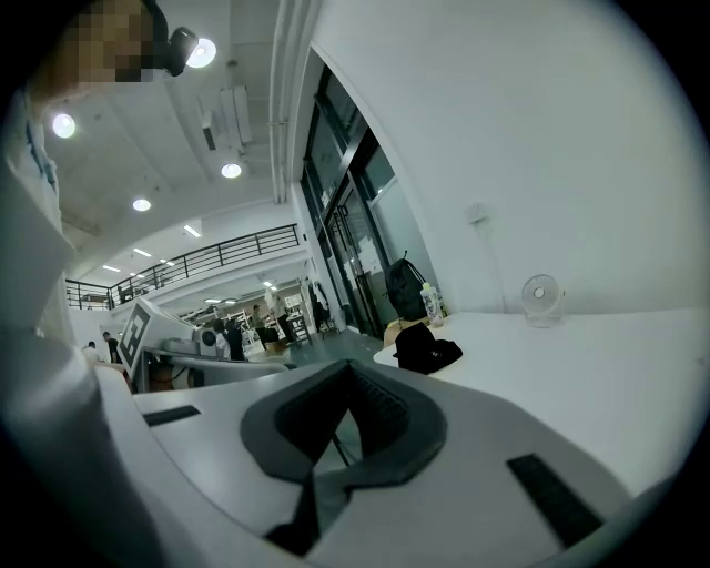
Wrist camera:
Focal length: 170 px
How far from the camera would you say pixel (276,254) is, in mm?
4790 mm

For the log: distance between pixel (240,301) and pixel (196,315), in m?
1.447 m

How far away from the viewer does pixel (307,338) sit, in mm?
4126 mm

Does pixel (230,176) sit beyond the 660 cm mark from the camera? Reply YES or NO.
NO

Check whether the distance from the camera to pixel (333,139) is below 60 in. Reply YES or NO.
NO

